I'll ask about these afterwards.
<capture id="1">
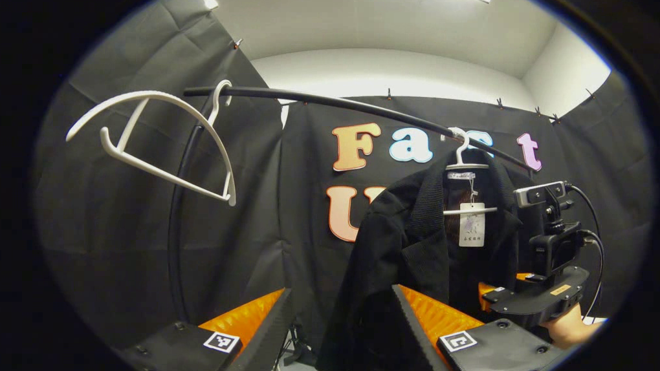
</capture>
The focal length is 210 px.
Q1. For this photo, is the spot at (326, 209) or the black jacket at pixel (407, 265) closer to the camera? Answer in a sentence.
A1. The nearer to the camera, of the spot at (326, 209) and the black jacket at pixel (407, 265), is the black jacket at pixel (407, 265).

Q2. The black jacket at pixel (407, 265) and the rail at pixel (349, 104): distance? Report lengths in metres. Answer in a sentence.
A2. Going straight from the black jacket at pixel (407, 265) to the rail at pixel (349, 104) covers 0.316 m.

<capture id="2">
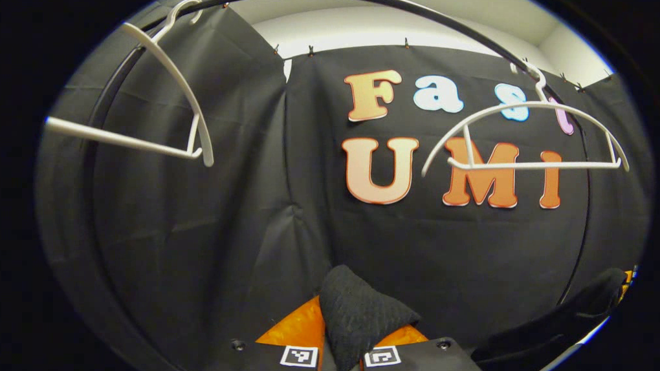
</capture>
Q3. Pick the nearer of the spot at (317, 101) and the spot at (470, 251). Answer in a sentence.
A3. Between the spot at (317, 101) and the spot at (470, 251), the one closer to the camera is the spot at (470, 251).

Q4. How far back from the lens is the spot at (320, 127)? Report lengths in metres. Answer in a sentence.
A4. The spot at (320, 127) has a depth from the camera of 0.990 m.

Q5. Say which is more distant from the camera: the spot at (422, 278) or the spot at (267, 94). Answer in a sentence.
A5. Given the spot at (422, 278) and the spot at (267, 94), the farther one from the lens is the spot at (267, 94).

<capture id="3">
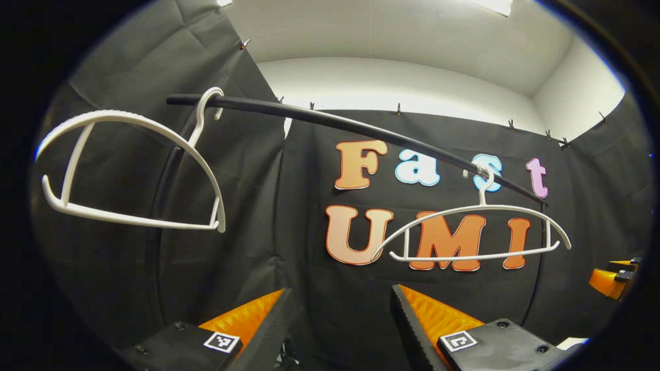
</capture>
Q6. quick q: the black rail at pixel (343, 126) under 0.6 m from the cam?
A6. Yes

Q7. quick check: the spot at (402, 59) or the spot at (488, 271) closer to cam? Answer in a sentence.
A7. Of the spot at (402, 59) and the spot at (488, 271), the lower depth value goes to the spot at (488, 271).

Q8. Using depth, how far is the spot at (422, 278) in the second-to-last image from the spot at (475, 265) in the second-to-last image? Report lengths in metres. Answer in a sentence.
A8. The segment joining the spot at (422, 278) in the second-to-last image and the spot at (475, 265) in the second-to-last image has a length of 0.238 m.

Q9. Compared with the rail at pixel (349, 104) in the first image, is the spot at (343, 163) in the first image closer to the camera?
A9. No

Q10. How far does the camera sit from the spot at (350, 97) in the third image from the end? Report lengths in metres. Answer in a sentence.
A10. The camera depth at the spot at (350, 97) in the third image from the end is 1.270 m.

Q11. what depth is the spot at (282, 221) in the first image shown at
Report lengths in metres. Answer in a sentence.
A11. Looking through the camera, the spot at (282, 221) in the first image shown is about 1.096 m away.

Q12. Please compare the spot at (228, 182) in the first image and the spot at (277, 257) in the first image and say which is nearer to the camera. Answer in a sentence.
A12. From the camera's viewpoint, the closer of the spot at (228, 182) in the first image and the spot at (277, 257) in the first image is the spot at (228, 182) in the first image.

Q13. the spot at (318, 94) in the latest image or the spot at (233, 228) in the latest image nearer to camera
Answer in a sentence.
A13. Measured from the camera, the closer of the spot at (318, 94) in the latest image and the spot at (233, 228) in the latest image is the spot at (233, 228) in the latest image.

